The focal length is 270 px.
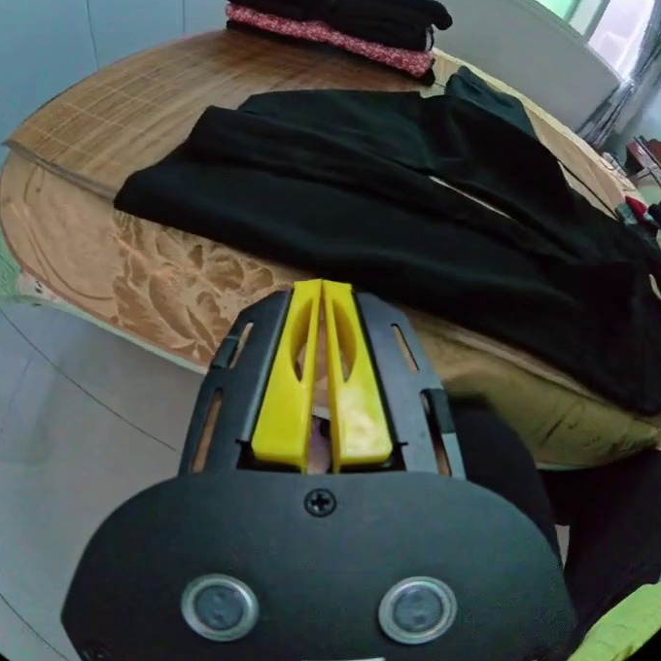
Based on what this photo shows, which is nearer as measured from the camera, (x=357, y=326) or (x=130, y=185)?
(x=357, y=326)

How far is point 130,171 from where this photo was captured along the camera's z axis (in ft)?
0.672

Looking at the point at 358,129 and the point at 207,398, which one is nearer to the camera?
the point at 207,398

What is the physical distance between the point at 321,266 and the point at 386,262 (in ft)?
0.189

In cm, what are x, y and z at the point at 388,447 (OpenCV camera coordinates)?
(1.5, 3.0, 6.7)

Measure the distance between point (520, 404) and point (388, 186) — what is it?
28.0cm

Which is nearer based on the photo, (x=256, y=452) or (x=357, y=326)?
(x=256, y=452)

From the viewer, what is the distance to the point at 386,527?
48 millimetres

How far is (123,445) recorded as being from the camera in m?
0.518

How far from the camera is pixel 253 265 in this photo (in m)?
0.216

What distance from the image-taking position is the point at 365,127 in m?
0.306

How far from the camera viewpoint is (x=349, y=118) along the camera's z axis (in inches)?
11.98

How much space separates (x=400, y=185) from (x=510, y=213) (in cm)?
18.9

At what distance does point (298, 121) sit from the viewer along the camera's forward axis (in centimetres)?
28.2

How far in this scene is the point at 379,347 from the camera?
0.295 feet

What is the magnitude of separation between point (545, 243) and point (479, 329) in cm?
22.4

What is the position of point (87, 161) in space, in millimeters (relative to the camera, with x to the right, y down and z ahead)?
(-276, -179, 191)

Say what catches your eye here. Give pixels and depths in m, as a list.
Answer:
- bed (92, 135): 0.201 m
